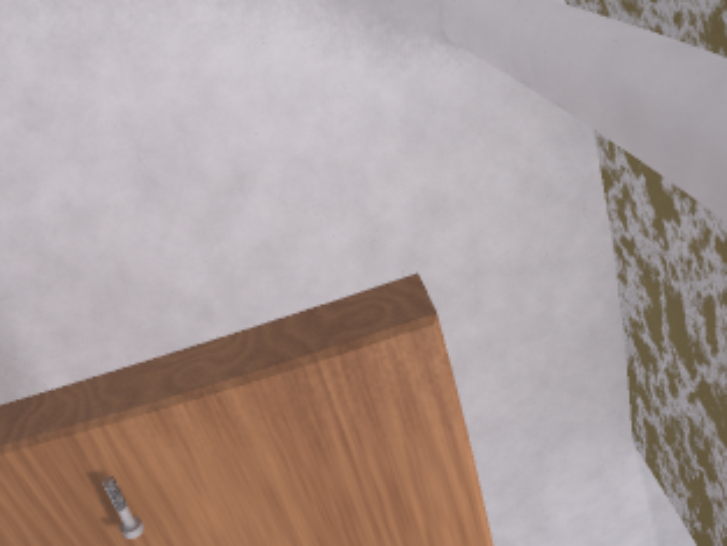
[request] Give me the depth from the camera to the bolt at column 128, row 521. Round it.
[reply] 23cm
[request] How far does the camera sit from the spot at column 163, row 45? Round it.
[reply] 90cm
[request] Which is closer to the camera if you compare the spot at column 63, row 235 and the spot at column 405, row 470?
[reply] the spot at column 405, row 470
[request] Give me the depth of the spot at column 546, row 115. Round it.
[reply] 102cm
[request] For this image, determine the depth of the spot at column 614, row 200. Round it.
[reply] 105cm
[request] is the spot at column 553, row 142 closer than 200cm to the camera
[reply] yes
